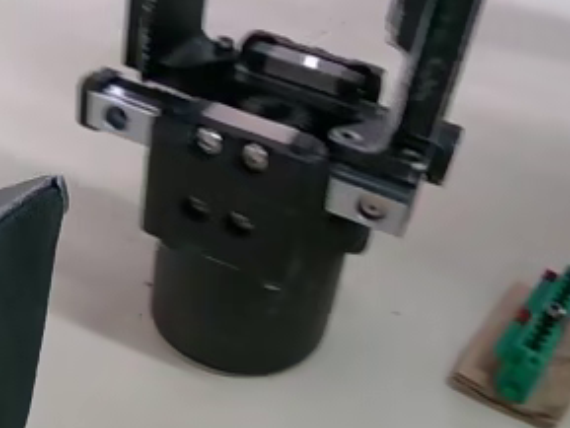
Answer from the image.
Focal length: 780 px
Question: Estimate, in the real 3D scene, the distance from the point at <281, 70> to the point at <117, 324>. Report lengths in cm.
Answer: I'd say 7.5 centimetres.

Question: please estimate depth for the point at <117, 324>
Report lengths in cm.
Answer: Depth: 19.6 centimetres.

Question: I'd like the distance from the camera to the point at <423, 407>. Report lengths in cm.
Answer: I'd say 19.3 centimetres.

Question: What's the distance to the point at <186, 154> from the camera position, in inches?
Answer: Somewhere near 6.0 inches.

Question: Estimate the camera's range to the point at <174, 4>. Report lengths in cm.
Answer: Roughly 15.9 centimetres.

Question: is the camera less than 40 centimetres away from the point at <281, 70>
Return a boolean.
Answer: True

